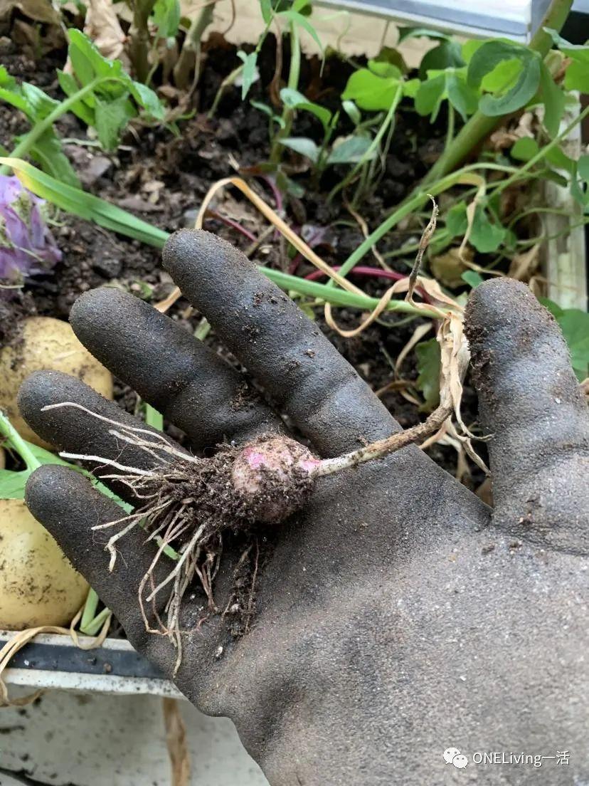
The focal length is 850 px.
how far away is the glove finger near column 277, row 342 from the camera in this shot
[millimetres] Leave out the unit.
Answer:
244
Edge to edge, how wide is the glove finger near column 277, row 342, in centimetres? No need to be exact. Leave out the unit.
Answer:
2
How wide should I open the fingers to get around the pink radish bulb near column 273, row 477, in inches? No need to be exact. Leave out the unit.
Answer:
1
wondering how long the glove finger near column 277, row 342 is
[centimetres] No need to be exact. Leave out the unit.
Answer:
8
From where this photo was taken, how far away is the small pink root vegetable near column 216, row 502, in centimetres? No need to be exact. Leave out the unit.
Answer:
24
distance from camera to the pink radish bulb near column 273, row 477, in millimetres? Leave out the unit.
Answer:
230
